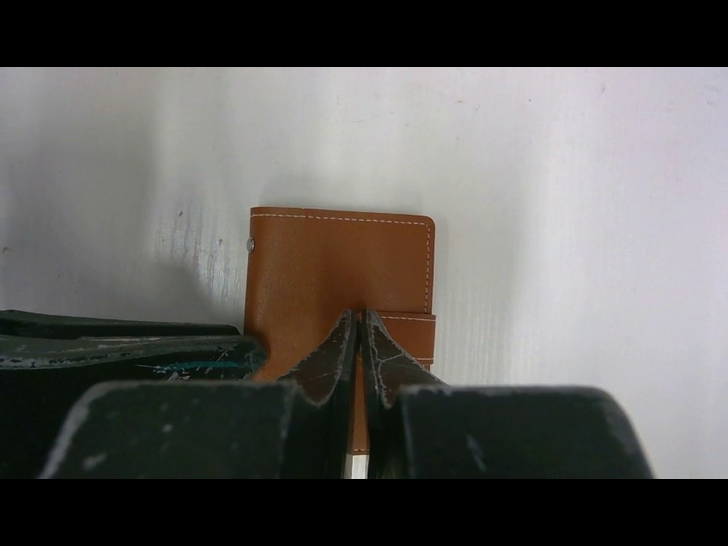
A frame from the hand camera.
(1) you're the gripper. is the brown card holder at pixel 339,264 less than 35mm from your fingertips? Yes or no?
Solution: Yes.
